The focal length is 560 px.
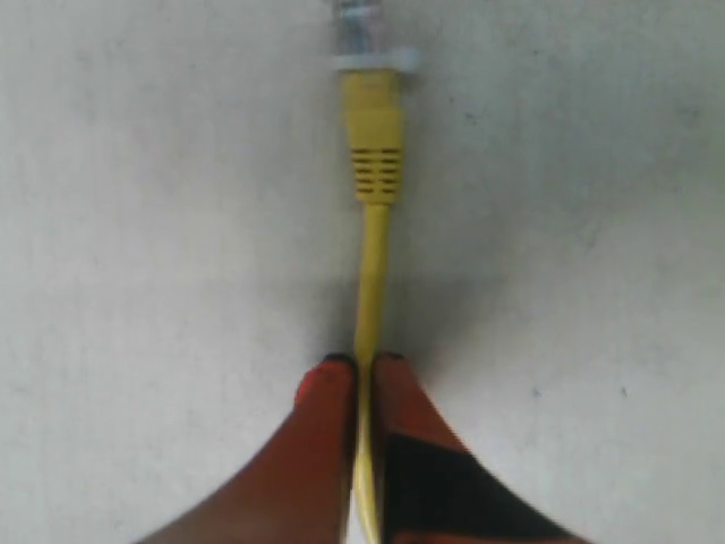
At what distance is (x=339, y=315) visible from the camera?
126mm

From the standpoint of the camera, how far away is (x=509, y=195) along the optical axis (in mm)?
119

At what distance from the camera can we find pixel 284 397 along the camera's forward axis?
129 millimetres

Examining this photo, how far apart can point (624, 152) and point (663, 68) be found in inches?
0.70

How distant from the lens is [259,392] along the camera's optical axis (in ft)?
0.42

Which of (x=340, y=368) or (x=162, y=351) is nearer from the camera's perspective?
(x=340, y=368)

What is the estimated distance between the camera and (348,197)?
12.2 cm

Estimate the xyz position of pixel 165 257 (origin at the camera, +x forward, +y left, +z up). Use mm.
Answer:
(127, 44, -3)

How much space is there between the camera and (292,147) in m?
0.12

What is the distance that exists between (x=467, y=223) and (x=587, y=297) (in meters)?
0.03

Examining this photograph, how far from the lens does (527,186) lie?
0.12 meters

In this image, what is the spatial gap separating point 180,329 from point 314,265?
0.04m

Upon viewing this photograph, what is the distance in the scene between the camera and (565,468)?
12.5 cm

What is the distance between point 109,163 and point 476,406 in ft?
0.32

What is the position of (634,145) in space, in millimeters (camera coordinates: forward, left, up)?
(115, -56, 21)

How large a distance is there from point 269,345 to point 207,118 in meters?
0.05

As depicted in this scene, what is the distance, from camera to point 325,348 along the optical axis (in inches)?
4.99

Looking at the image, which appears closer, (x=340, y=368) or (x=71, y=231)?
(x=340, y=368)

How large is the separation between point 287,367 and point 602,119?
0.09 meters

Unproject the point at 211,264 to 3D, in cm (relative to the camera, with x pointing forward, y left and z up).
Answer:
(12.7, 3.4, -0.4)

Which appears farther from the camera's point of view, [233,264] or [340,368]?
[233,264]
